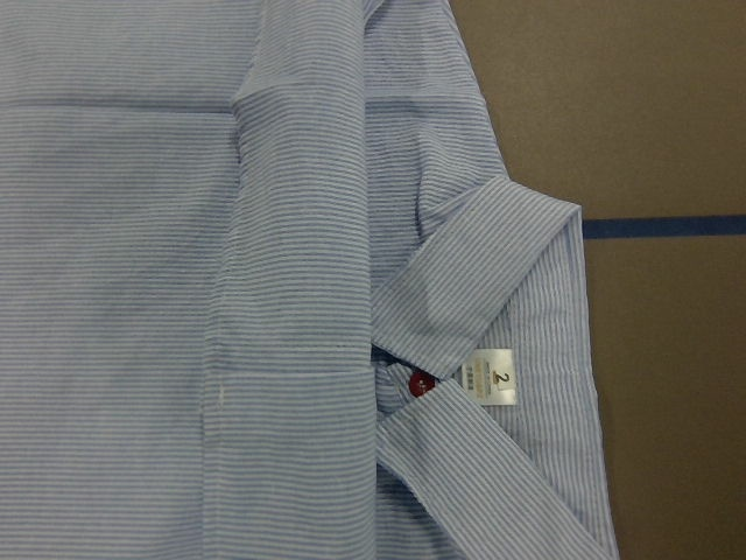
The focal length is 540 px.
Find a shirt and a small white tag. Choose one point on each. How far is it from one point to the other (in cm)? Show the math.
Shirt: at (265, 216), depth ≈ 24.9 cm
Small white tag: at (487, 372), depth ≈ 25.1 cm
Difference across the image ≈ 12.6 cm
Depth difference = 25.1 − 24.9 = 0.2 cm
Total distance = √(difference across the image² + depth difference²) = √(12.6² + 0.2²) = 12.6 cm
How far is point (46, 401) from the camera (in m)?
0.251
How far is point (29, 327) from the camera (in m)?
0.260
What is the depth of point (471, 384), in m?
0.251
